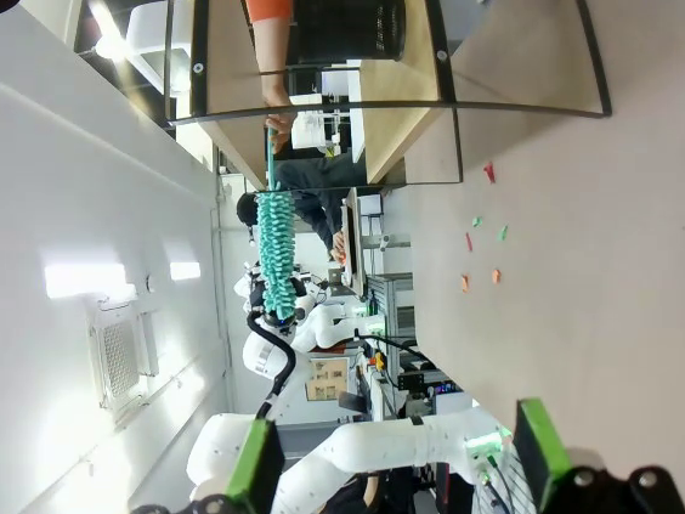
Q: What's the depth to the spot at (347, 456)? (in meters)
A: 0.8
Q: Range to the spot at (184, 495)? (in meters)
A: 3.5
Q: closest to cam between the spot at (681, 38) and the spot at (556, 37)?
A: spot at (681, 38)
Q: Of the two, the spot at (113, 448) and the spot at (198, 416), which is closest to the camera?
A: spot at (113, 448)
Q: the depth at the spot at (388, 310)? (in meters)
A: 2.3
